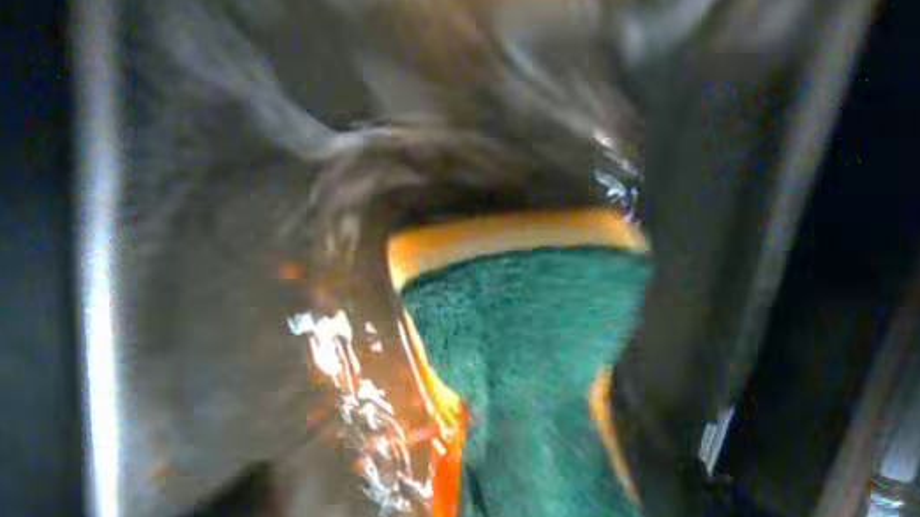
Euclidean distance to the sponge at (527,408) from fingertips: 2.9 cm.
